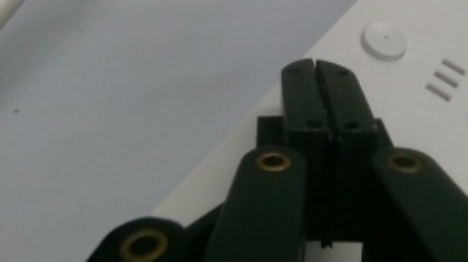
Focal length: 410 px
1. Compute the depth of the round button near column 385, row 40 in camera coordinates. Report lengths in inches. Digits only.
5.2
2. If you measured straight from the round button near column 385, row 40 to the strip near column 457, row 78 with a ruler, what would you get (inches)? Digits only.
1.0
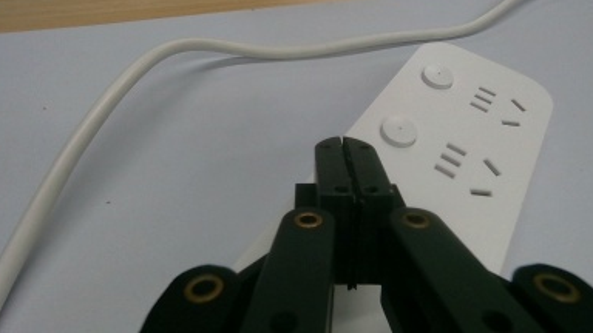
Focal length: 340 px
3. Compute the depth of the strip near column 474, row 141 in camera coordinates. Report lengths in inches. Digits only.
5.3
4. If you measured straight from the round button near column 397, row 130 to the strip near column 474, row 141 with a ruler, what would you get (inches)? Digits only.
1.3
